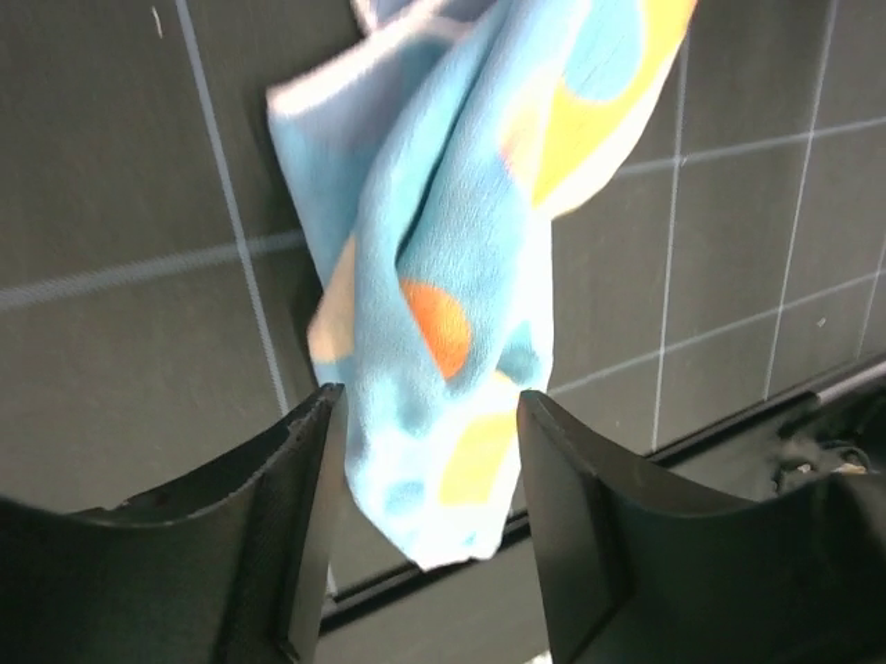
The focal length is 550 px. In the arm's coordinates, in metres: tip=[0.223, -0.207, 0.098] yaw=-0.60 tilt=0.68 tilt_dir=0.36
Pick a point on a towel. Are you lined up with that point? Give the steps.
Towel: at (435, 145)
Going straight down, the gripper lands at: (381, 353)
Error right in the picture ~ 0.023 m
Error up in the picture ~ 0.066 m
Picture right, in the arm's axes = (cos(yaw), sin(yaw)) = (cos(-0.60), sin(-0.60)) = (0.825, -0.565)
Picture up, in the arm's axes = (-sin(yaw), cos(yaw)) = (0.565, 0.825)
Move = error right * picture right + error up * picture up = 0.023 * (0.825, -0.565) + 0.066 * (0.565, 0.825) = (0.056, 0.041) m
Goal = tip + move = (0.223, -0.207) + (0.056, 0.041) = (0.279, -0.166) m
Length of the move = sqrt(0.056**2 + 0.041**2) = 0.069 m
Lined up (within 0.02 m)? 0.069 >= 0.02, so no
